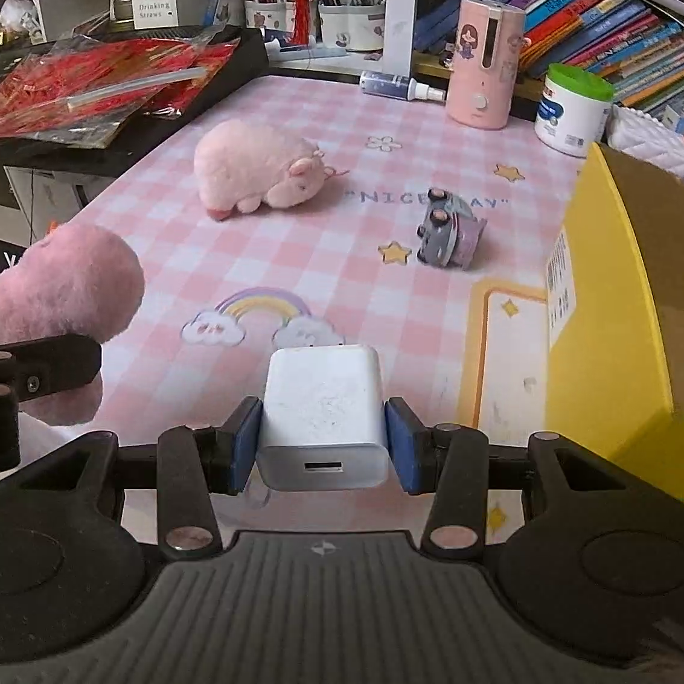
1. Someone named the side of the white USB charger block seen at (322, 413) that the pink humidifier is on and got it right. Which side did they name, right or left?
Right.
2. To keep a napkin apart from the pink humidifier, which side of the photo, left or right, should it be placed on?
Left.
3. If the pink plush pig gets picked up only if it is not farther from the camera than the spray bottle seen at (393, 83), does the pink plush pig get picked up?
Yes.
4. Would the centre of the photo get closer to the white green-lidded tub seen at (572, 107) if the white green-lidded tub seen at (572, 107) were nudged slightly rightward?
No.
5. If you cut the photo vertically between the grey toy car and the white USB charger block seen at (322, 413), would the white USB charger block seen at (322, 413) be on the right-hand piece?
No.
